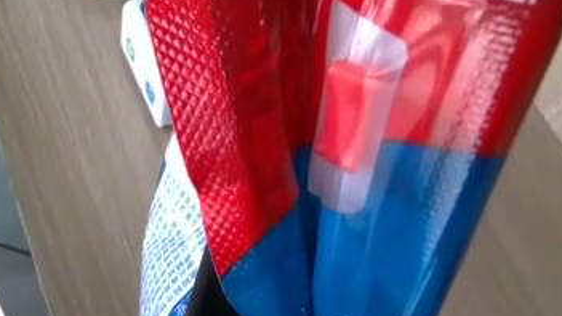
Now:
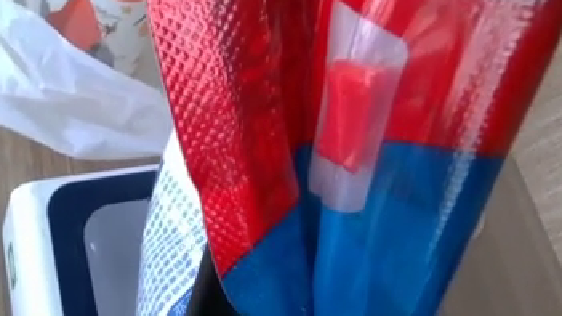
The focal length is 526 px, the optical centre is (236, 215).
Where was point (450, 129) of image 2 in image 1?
on the gripper
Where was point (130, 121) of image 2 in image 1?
out of view
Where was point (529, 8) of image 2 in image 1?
on the gripper
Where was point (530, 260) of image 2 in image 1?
hidden
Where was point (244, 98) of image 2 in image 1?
on the gripper
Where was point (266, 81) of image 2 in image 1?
on the gripper
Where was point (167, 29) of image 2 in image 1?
on the gripper
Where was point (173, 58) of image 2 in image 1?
on the gripper
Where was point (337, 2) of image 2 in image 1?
on the gripper
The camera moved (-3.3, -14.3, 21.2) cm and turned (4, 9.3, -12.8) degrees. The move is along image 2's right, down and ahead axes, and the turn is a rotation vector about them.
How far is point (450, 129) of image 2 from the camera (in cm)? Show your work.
In image 1: it moves with the camera, so can't triangulate
Estimated depth ≈ 5.1 cm
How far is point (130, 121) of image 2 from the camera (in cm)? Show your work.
In image 1: out of view, so can't triangulate
Estimated depth ≈ 22.2 cm
